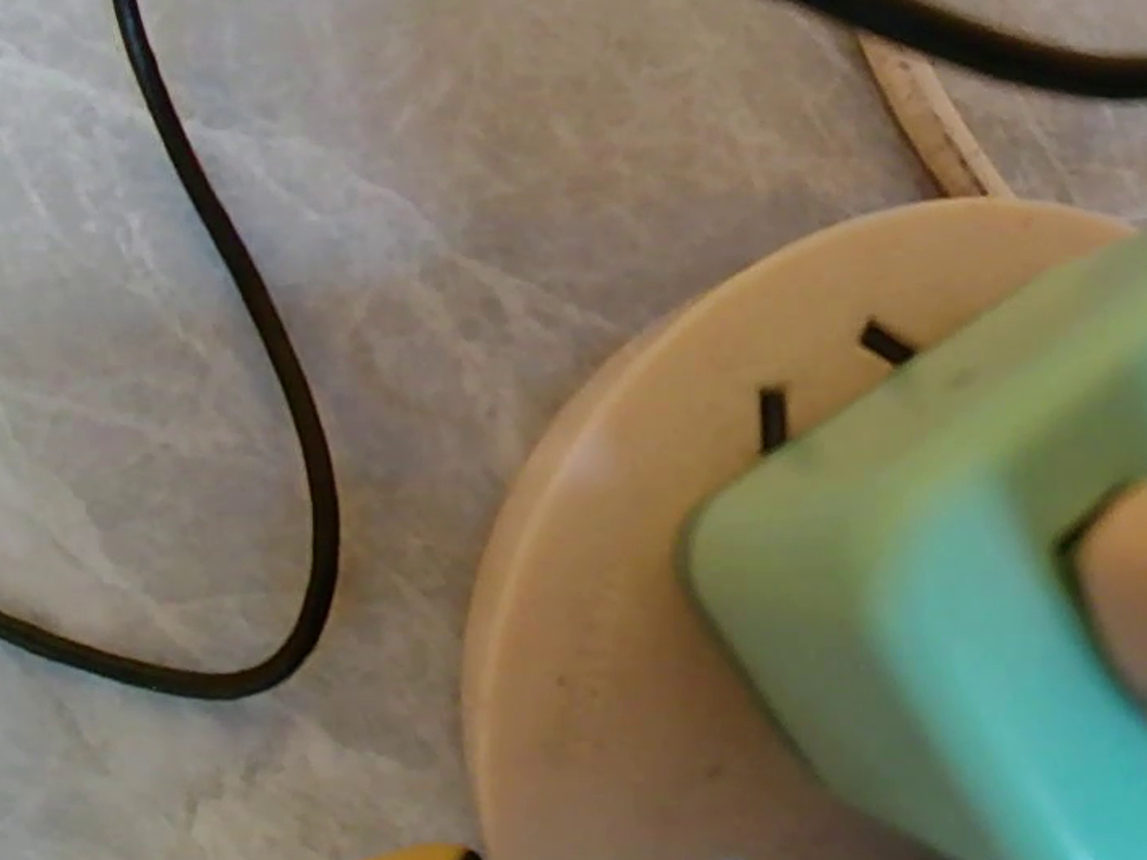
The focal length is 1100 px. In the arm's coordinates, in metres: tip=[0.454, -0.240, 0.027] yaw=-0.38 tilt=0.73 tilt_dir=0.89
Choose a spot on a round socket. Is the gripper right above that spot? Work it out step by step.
Round socket: pixel (614, 604)
Going straight down, the gripper lands at: (638, 837)
Gap right in the image ≈ -0.004 m
Gap up in the image ≈ 0.022 m
Image right, in the arm's axes = (cos(yaw), sin(yaw)) = (cos(-0.38), sin(-0.38)) = (0.929, -0.371)
Image up, in the arm's axes = (-sin(yaw), cos(yaw)) = (0.371, 0.929)
Move = gap right × image right + gap up × image up = -0.004 × (0.929, -0.371) + 0.022 × (0.371, 0.929) = (0.004, 0.022) m
Target = tip + move = (0.454, -0.240) + (0.004, 0.022) = (0.458, -0.218) m
Distance to move = √(0.004² + 0.022²) = 0.022 m
Lined up (within 0.02 m)? 0.022 ≥ 0.02, so no
